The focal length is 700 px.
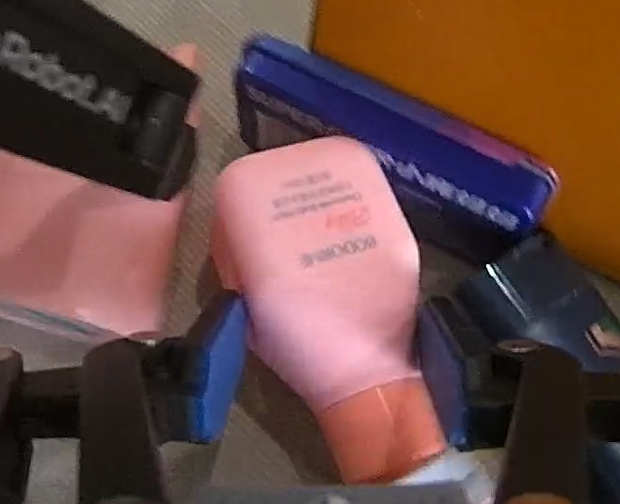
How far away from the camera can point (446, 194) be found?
0.160 meters

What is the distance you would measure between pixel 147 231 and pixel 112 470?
0.090 meters

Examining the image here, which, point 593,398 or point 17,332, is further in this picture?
point 17,332

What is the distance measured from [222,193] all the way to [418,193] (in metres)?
0.048

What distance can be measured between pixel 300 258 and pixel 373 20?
0.057 m

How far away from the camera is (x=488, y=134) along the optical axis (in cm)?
16.1

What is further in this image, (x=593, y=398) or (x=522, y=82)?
(x=522, y=82)

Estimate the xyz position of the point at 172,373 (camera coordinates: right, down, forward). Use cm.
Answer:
(-2.0, 1.8, 10.0)

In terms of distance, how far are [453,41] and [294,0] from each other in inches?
4.29

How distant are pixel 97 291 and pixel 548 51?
10.8cm

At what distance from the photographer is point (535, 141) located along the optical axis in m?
0.157

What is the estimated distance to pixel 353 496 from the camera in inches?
2.46

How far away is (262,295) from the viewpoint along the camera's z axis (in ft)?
0.449

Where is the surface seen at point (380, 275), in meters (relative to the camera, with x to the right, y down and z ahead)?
(0.014, 0.005, 0.137)

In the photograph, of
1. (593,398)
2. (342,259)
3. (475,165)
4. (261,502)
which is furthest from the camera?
(475,165)

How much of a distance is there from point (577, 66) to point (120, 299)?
0.108m

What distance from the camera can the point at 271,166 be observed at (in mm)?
145

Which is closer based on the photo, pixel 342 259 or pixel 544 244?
pixel 342 259

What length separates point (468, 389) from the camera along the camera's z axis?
0.094 m

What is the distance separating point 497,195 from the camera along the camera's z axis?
0.156m

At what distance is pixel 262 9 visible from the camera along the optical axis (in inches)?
9.18

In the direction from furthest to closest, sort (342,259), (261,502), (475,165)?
(475,165), (342,259), (261,502)

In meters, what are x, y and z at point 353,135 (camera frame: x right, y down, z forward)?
(0.010, -0.027, 0.162)
